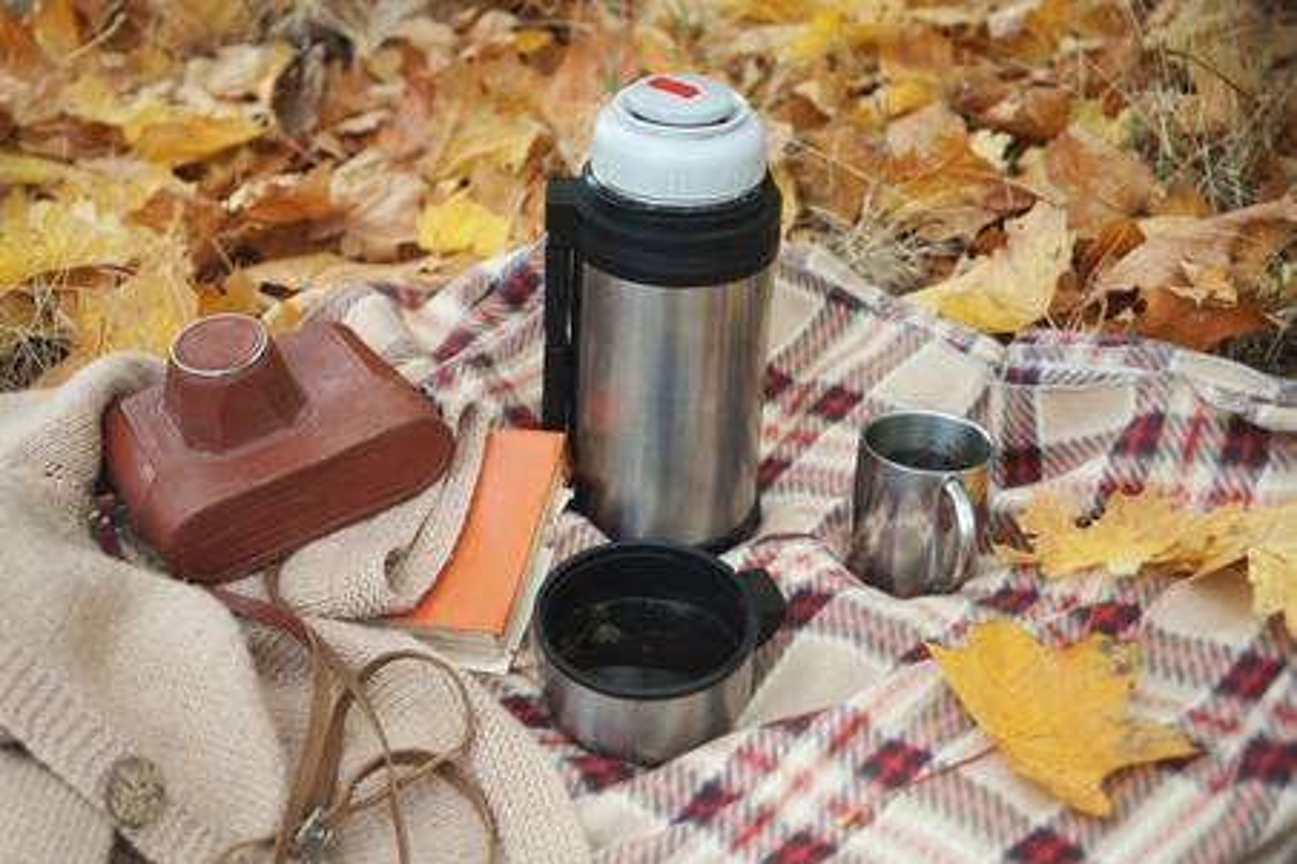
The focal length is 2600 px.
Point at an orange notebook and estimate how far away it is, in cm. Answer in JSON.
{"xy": [494, 552], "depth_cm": 137.0}
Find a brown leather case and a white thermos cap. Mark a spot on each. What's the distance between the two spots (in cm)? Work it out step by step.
Brown leather case: at (268, 443), depth: about 134.1 cm
White thermos cap: at (678, 142), depth: about 130.1 cm
Offset across the image: about 25.8 cm
Depth offset = 134.1 - 130.1 = 4.0 cm
Total distance = sqrt(offset across the image^2 + depth offset^2) = sqrt(25.8^2 + 4.0^2) = 26.1 cm
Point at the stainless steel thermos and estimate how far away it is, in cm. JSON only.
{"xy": [664, 311], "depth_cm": 134.8}
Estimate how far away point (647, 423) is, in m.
1.390
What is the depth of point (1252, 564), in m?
1.282
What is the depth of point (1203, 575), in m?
1.309
